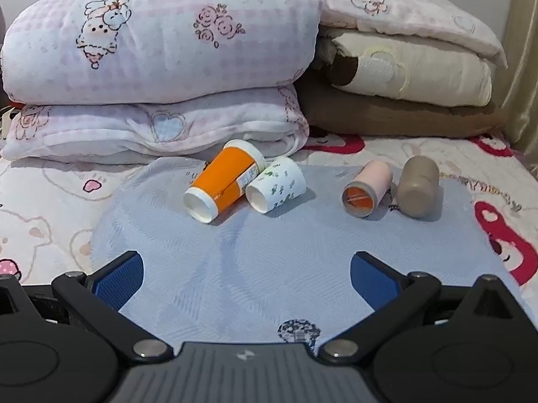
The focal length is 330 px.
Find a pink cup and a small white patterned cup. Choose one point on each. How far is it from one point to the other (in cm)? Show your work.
Pink cup: pixel (366, 191), depth: about 48.9 cm
Small white patterned cup: pixel (277, 191), depth: about 50.2 cm
Difference across the image: about 14.2 cm
Depth difference = 50.2 - 48.9 = 1.3 cm
Straight-line distance = sqrt(difference across the image^2 + depth difference^2) = sqrt(14.2^2 + 1.3^2) = 14.3 cm
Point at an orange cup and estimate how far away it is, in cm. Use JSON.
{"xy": [224, 182], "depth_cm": 49.5}
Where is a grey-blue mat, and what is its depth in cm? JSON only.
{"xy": [240, 271], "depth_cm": 42.7}
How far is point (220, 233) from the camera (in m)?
0.479
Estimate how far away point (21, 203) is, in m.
0.515
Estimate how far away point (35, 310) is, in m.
0.068
